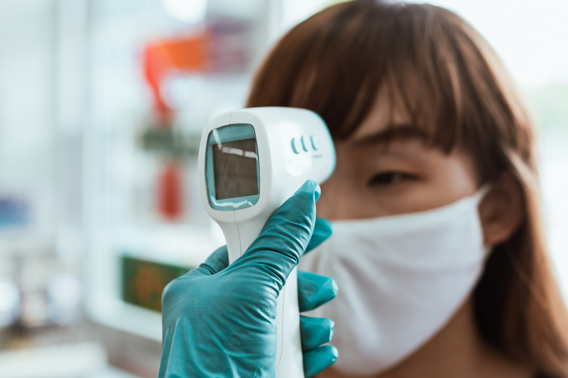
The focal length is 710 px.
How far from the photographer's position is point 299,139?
0.79 metres

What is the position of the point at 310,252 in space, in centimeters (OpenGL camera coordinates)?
(4, -9, -106)

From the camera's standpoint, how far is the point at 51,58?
366cm

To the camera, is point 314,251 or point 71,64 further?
point 71,64

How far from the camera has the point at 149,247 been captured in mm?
3396

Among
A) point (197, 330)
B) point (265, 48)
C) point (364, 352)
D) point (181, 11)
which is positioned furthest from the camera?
point (181, 11)

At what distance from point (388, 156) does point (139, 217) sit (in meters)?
2.66

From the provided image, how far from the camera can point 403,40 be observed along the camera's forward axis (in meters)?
1.04

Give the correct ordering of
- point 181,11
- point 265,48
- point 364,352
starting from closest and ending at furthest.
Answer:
point 364,352 → point 265,48 → point 181,11

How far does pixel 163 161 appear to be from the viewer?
3306mm

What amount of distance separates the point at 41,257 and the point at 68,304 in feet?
0.72

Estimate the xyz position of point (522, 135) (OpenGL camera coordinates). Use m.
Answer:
(0.38, 0.08, -1.14)

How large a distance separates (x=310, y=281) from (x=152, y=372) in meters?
2.55

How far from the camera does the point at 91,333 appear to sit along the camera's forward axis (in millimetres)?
2901

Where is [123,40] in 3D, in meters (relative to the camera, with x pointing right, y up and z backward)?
(-0.81, 0.75, -3.62)

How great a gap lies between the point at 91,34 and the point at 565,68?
8.08 feet

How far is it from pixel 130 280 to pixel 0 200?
831 millimetres

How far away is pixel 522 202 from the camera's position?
115 cm

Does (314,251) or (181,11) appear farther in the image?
(181,11)

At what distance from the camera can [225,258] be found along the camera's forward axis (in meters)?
0.83

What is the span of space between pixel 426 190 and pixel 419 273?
0.12 meters

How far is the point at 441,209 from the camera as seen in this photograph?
3.48 ft

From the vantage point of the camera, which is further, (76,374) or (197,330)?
(76,374)
